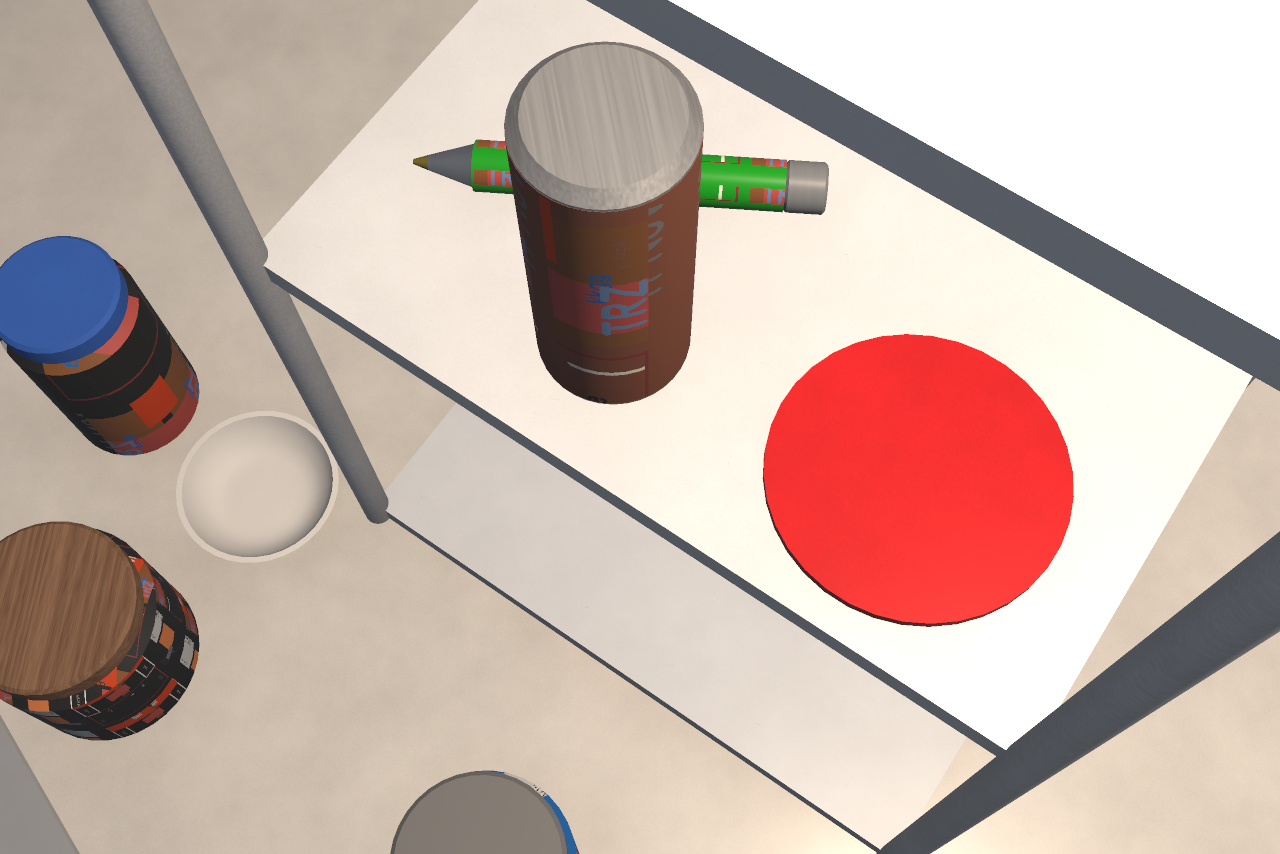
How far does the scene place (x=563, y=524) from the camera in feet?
2.488

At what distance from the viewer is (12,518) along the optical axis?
0.774 metres

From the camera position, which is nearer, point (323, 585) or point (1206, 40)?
point (1206, 40)

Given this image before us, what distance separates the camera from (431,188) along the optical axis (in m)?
0.531

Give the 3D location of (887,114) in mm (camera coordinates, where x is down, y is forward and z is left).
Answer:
(-49, 229, -39)

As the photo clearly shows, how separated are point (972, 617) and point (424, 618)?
0.362 meters

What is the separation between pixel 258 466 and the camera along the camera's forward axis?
30.71 inches

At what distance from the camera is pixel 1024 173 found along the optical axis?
225mm

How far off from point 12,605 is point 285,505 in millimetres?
154

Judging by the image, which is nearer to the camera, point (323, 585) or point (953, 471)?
point (953, 471)

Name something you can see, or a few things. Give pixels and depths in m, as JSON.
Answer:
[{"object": "can", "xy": [608, 215], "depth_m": 0.379}, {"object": "bowl", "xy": [257, 486], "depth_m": 0.776}]

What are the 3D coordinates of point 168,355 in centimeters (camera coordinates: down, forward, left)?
(-3.6, 74.3, 24.0)

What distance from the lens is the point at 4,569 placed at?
662mm

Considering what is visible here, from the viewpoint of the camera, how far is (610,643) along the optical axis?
0.734m

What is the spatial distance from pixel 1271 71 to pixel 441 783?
18.85 inches

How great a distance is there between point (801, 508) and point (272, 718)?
36.8 cm

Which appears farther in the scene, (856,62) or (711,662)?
(711,662)

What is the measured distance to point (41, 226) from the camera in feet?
2.763
